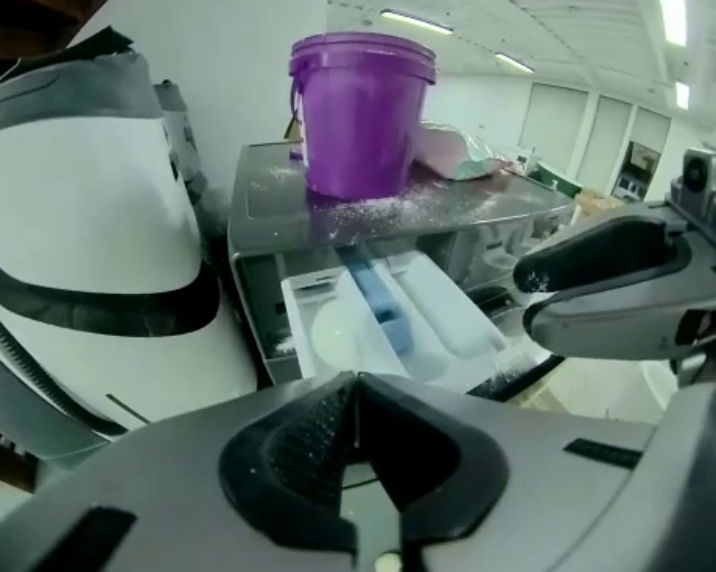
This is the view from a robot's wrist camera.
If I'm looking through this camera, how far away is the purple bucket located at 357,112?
about 0.185m
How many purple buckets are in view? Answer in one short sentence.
There is one purple bucket.
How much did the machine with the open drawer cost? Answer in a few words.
Can't tell from the photo.
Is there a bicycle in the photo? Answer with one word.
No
